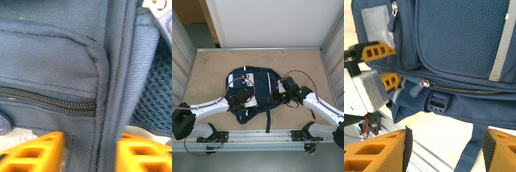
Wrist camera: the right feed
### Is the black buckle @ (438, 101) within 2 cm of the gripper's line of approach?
nope

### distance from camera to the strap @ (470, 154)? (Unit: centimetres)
around 23.6 cm

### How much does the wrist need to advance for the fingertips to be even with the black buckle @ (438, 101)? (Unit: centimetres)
around 10.9 cm

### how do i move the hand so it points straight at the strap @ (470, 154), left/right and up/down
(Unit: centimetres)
right: 3.7 cm / down: 13.5 cm

